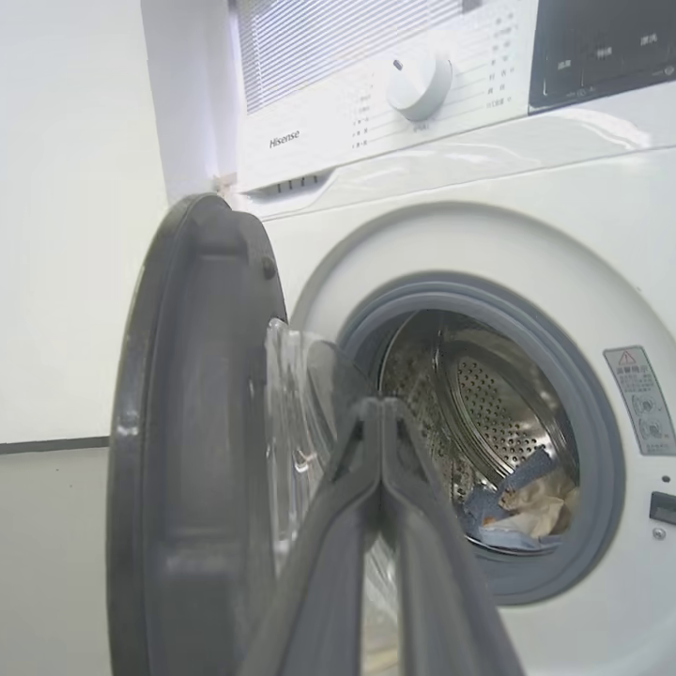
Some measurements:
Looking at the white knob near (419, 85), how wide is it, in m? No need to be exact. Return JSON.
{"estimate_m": 0.05}
